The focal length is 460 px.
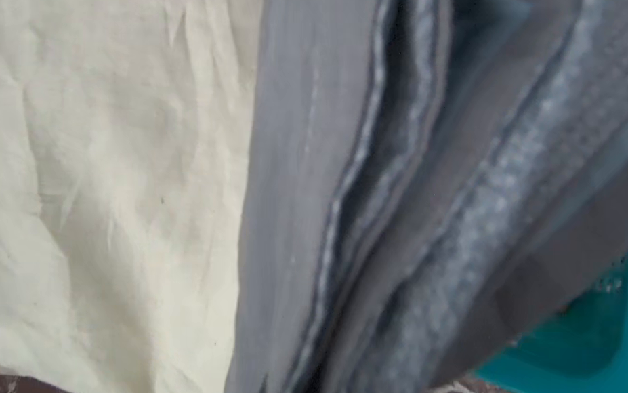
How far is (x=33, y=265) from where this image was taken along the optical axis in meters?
0.182

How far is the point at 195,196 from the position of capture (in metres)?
0.167

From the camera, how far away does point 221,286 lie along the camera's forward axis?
0.168m

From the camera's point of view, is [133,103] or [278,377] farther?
[133,103]

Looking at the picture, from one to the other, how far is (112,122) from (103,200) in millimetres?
28

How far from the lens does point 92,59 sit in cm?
15.7

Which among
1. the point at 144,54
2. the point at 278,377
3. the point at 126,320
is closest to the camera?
the point at 278,377

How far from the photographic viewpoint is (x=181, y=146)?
0.164 metres

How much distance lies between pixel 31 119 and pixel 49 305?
0.225ft

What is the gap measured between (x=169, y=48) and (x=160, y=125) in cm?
2.6

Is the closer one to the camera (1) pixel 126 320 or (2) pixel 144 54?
(2) pixel 144 54

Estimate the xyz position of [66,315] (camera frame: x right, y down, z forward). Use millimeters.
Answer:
(-97, 42, 185)

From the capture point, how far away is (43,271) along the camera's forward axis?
7.16 inches

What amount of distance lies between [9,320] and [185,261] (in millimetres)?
81

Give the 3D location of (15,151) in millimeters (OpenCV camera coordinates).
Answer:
(-112, -16, 169)

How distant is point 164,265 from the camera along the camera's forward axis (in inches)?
6.85

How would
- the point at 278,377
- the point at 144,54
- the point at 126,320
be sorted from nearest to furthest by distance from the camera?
the point at 278,377, the point at 144,54, the point at 126,320

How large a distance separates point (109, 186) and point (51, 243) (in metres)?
0.033

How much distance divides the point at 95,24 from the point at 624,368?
243 mm

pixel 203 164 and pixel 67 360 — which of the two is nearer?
pixel 203 164

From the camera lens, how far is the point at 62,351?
0.188 metres

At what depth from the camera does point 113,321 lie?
18.2 centimetres

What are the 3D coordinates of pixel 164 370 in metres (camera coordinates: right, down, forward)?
(-0.057, 0.060, 0.183)
